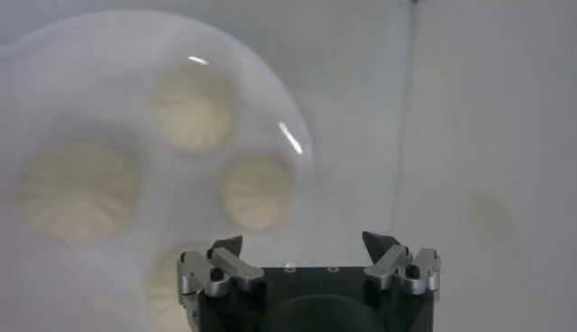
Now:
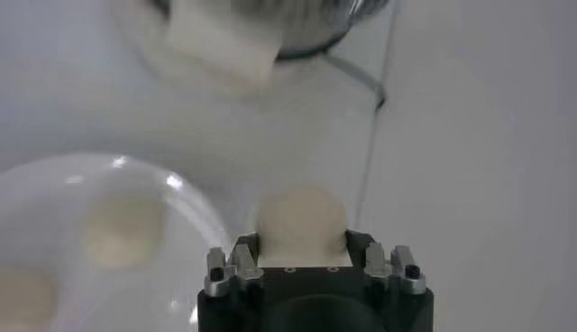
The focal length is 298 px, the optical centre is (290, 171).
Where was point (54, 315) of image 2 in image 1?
[140, 204]
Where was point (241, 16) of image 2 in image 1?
out of view
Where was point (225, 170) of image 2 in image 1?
[287, 51]
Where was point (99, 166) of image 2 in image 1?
[165, 29]
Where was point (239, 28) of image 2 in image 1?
out of view
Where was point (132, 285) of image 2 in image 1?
[213, 173]
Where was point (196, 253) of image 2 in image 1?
[272, 140]
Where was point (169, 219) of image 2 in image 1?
[242, 100]
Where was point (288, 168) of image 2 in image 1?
[345, 54]
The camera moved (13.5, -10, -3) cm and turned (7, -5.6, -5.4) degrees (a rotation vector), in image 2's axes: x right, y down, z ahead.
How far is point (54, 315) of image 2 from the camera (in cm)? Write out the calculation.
Match in image 1: (140, 204)
Lens distortion: small
Corrected for the turn = (140, 204) rotated by (-7, 5.6, 5.4) degrees = (169, 227)
Shift in x = 169 - 54 = 115 px
Pixels from centre = 169 - 290 = -121 px
Depth = (focal length * move right - pixels from centre * move ahead) / shift = (298 * 13.5 - (-121) * (-3)) / 115 = (4023 - 363) / 115 = 3660 / 115 = 31.8 cm
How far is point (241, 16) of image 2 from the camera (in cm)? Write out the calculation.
Match in image 1: out of view, so can't triangulate
Depth ≈ 21.4 cm
